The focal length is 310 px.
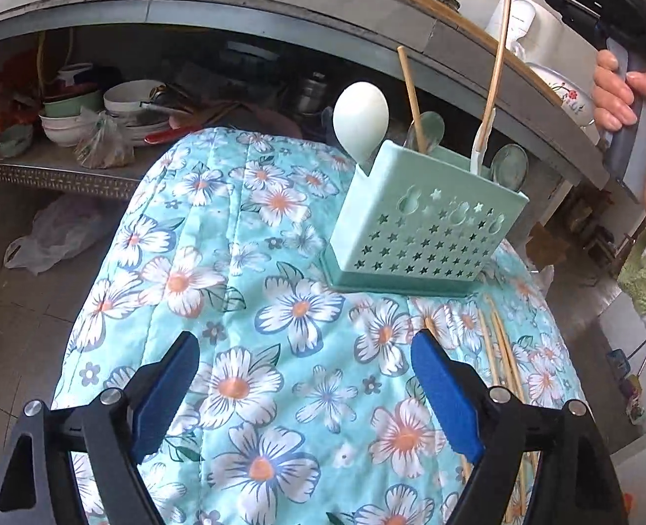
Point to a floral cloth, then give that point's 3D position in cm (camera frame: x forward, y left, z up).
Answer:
(254, 286), at (24.0, 5.5, -2.0)

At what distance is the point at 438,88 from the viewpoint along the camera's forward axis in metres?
0.382

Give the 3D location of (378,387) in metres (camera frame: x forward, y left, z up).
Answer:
(0.223, -0.045, -0.099)

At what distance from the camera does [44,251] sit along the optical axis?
59.6 centimetres

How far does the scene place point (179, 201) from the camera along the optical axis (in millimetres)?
287

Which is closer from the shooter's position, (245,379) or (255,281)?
(245,379)

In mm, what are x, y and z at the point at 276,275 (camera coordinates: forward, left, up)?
(257, 39, -11)

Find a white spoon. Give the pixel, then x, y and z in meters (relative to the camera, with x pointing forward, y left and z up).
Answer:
(361, 122), at (0.216, -0.031, 0.107)

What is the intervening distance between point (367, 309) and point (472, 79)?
0.356 metres

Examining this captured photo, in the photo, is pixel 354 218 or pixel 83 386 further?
pixel 354 218

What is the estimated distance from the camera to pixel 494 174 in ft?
0.971

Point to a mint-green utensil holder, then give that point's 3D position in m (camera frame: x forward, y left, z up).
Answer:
[423,222], at (0.252, -0.087, 0.034)

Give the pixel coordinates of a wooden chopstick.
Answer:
(411, 98)

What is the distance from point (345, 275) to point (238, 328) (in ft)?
0.357

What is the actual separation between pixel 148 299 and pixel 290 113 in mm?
706

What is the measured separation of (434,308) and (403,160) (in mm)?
166

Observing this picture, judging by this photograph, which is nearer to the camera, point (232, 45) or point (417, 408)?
point (417, 408)

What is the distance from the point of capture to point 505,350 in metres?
0.288

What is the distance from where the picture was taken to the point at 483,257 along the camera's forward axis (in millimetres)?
311

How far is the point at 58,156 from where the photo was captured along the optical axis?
1.431 feet

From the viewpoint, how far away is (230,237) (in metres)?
0.271
